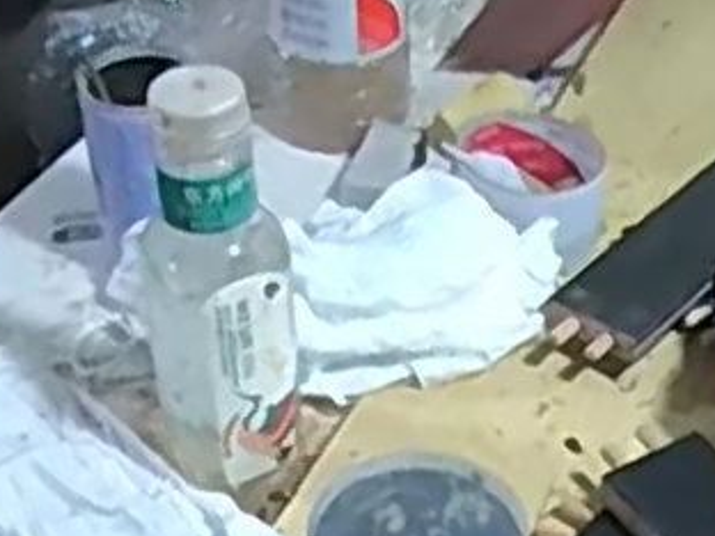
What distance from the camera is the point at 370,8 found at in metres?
0.887

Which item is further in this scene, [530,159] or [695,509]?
[530,159]

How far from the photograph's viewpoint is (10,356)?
732mm

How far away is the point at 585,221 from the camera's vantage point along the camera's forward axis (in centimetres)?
79.7

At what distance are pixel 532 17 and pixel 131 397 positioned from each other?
44.6 centimetres

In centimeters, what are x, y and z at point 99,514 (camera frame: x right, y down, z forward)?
(-11.8, 11.3, 68.0)

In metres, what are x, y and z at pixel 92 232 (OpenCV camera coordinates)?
(-0.149, -0.019, 0.852)

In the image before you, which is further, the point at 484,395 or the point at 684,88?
the point at 684,88

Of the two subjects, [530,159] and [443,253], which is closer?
[443,253]

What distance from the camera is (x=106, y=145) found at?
31.31 inches

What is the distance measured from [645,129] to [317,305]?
0.282 meters

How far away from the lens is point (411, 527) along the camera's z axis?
595 millimetres

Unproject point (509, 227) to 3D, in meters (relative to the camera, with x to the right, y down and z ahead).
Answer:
(0.079, -0.020, 0.765)

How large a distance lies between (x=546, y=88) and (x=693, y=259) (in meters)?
0.275

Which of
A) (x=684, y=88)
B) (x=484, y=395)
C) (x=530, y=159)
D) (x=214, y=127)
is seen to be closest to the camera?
(x=214, y=127)

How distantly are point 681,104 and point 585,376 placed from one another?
0.917 ft

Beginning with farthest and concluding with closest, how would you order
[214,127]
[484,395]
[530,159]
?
[530,159]
[484,395]
[214,127]

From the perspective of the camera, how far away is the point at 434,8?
104.4 cm

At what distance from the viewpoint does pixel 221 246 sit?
2.045 feet

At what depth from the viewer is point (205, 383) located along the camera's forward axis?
66.0cm

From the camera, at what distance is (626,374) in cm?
74.5

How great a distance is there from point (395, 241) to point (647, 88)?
0.899 ft

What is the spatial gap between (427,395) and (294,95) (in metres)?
0.281
